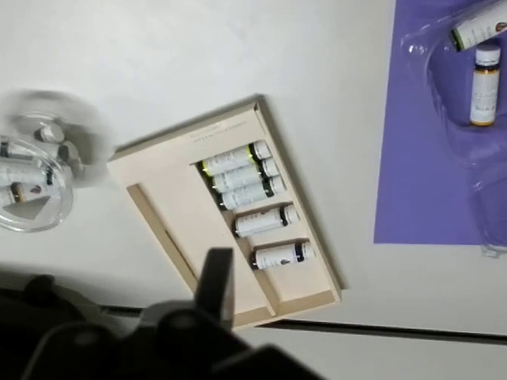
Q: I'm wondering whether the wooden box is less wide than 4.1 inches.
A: no
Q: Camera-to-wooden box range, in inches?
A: 26.1 inches
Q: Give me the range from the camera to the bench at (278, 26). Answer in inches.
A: 21.2 inches
